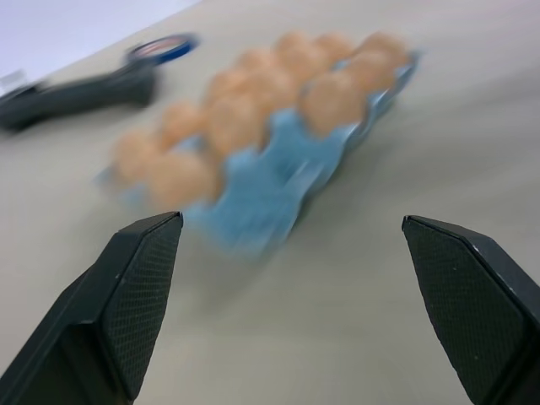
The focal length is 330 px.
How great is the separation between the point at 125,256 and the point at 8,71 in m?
0.685

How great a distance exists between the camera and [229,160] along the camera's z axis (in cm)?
19.4

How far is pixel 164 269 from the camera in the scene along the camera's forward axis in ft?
0.287

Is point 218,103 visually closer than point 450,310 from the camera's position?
No

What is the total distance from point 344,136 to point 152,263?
165mm

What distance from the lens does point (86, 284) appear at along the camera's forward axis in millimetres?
62

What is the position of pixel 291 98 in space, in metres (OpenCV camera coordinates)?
(0.015, -0.074, 0.233)

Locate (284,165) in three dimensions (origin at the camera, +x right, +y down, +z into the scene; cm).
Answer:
(0.9, -2.3, 20.6)

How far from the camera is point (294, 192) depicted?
0.187m

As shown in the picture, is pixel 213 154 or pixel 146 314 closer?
pixel 146 314

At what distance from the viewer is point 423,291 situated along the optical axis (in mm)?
91

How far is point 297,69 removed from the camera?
27.8cm

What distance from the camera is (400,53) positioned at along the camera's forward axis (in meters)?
0.264

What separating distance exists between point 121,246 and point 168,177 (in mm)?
122

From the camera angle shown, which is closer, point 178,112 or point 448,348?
point 448,348

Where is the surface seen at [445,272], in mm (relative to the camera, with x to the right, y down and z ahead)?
(42, 17, 80)

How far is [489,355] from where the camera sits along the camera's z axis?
64 millimetres

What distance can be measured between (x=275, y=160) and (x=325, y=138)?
3.7 cm

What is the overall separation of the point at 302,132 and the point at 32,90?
39.2 cm

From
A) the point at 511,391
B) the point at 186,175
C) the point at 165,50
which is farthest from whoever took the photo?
the point at 165,50

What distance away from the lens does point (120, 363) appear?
62 millimetres

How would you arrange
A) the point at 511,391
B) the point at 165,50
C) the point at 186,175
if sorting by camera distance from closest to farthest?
the point at 511,391, the point at 186,175, the point at 165,50

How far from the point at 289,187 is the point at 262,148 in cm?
3.8
